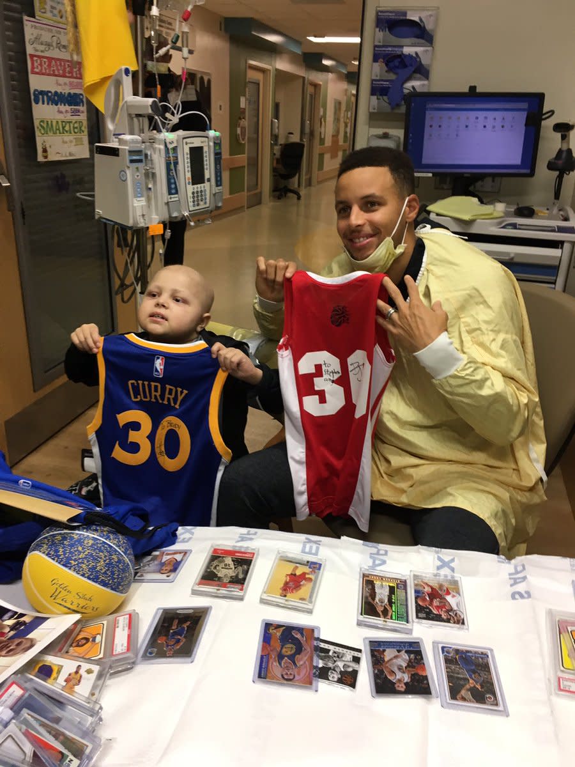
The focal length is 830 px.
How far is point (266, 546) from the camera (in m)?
1.336
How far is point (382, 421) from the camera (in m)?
1.667
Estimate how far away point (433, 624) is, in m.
1.201
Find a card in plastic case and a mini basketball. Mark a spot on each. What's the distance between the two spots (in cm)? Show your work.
Card in plastic case: pixel (104, 640), depth ≈ 114.8 cm
Mini basketball: pixel (78, 571), depth ≈ 118.2 cm
Difference in the image plane ≈ 9.9 cm
Depth difference = 118.2 - 114.8 = 3.4 cm
Distance = sqrt(difference in the image plane^2 + depth difference^2) = sqrt(9.9^2 + 3.4^2) = 10.5 cm
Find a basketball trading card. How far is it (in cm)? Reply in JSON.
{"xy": [69, 674], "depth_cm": 108.7}
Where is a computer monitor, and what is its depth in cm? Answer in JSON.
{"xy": [472, 135], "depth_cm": 311.1}
